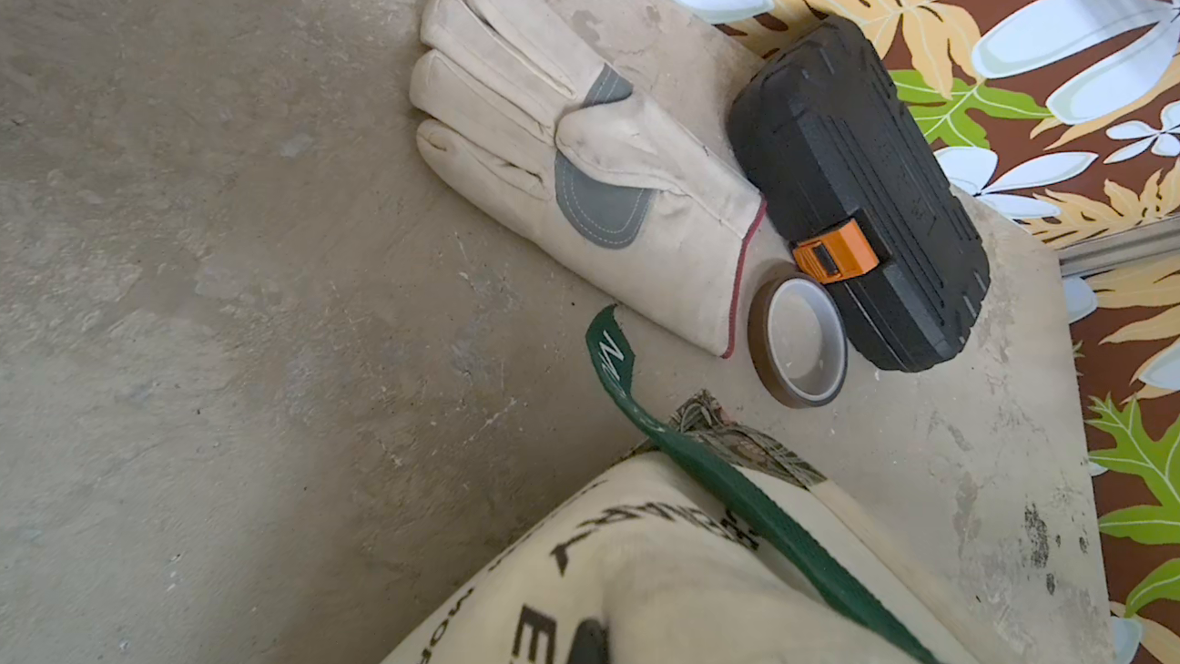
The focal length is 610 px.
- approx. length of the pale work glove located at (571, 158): 0.246 m
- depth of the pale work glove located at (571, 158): 0.352 m
